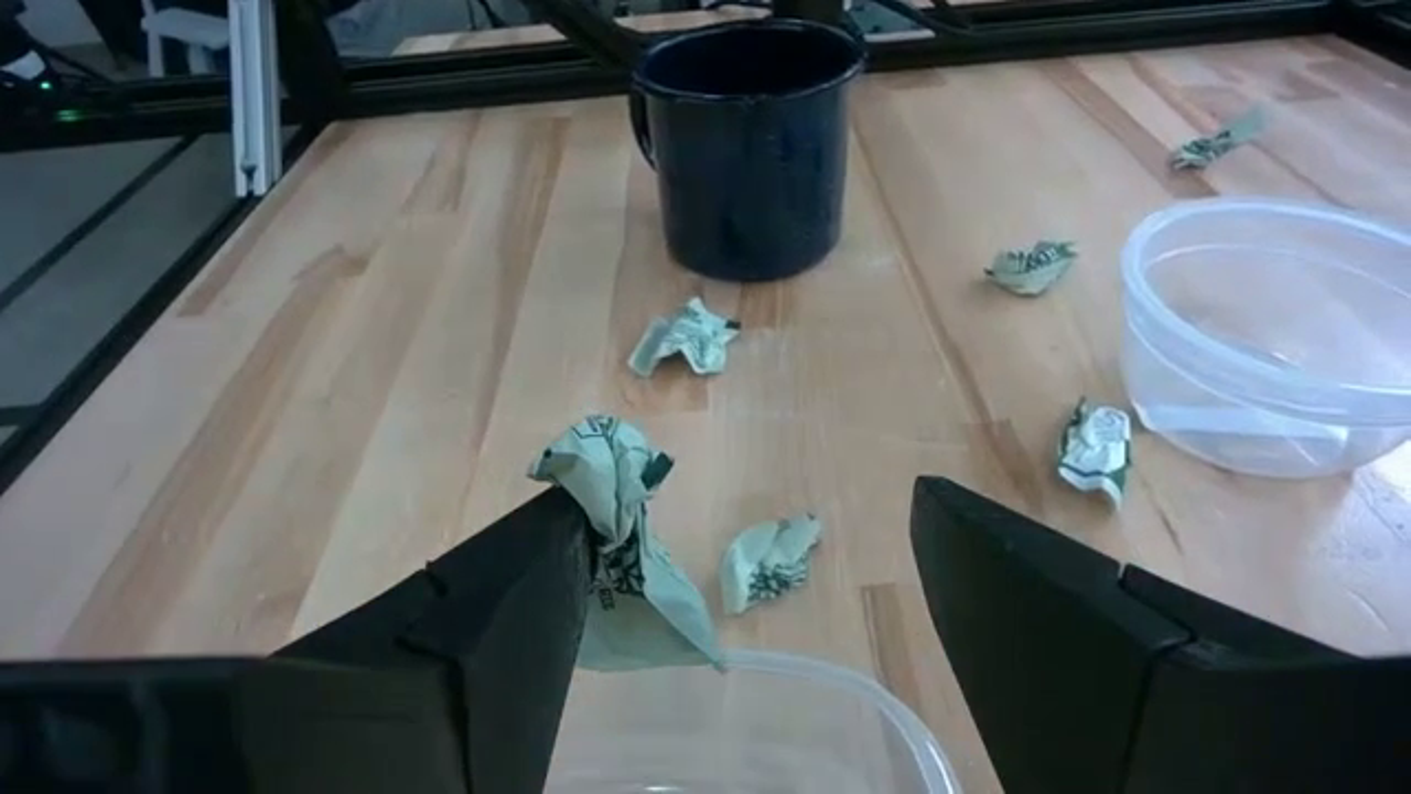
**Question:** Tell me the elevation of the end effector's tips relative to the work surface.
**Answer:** 4.3 inches

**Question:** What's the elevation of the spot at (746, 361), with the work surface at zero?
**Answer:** 0.0 inches

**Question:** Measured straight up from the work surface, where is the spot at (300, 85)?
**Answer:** 1.0 inches

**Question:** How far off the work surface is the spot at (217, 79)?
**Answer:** 1.1 inches

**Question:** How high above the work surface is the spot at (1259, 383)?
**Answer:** 1.7 inches

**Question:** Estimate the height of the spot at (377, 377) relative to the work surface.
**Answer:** 0.0 inches

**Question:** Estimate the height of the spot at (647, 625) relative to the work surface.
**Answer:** 3.7 inches

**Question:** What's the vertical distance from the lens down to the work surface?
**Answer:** 7.8 inches

